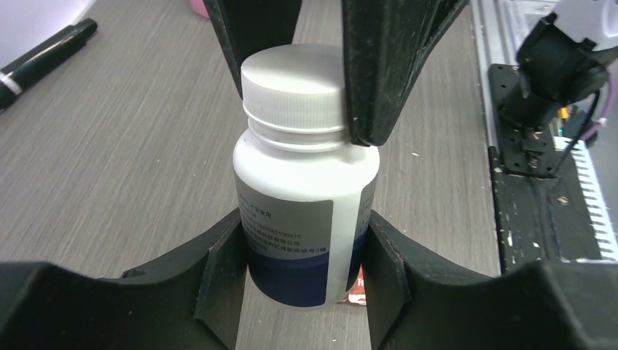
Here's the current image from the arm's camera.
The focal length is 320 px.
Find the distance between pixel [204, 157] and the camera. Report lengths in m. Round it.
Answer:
0.42
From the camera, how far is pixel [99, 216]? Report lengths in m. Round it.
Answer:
0.38
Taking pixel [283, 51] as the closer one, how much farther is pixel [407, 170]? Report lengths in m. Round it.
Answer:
0.31
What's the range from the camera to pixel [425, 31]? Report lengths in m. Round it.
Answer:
0.08
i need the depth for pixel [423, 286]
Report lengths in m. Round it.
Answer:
0.07
